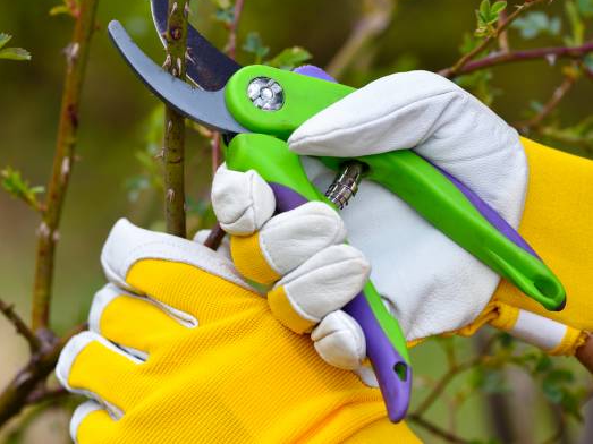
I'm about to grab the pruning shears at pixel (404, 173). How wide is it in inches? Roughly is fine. Approx. 2 inches
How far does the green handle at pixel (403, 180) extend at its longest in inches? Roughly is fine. Approx. 6 inches
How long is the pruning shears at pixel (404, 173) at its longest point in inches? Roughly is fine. Approx. 8 inches
